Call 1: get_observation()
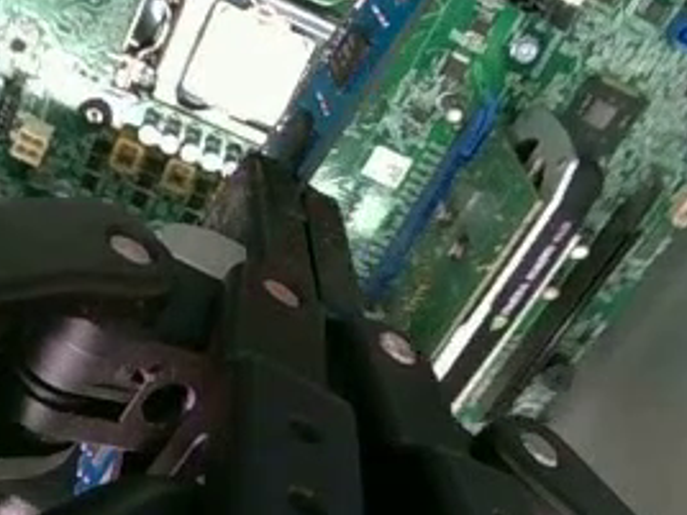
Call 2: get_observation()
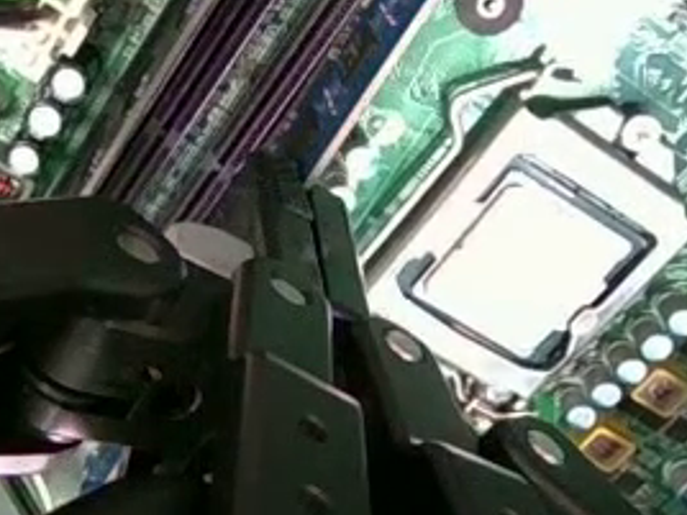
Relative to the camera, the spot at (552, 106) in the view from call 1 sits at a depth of 34cm.
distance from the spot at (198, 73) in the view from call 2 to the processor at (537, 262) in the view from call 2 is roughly 8cm
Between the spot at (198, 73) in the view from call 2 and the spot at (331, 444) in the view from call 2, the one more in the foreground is the spot at (331, 444) in the view from call 2.
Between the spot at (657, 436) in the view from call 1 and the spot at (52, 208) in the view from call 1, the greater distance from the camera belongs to the spot at (657, 436) in the view from call 1.
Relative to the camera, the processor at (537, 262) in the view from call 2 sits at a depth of 21cm.
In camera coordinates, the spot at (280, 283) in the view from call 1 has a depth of 13cm.
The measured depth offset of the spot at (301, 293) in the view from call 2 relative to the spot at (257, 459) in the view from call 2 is 4cm.
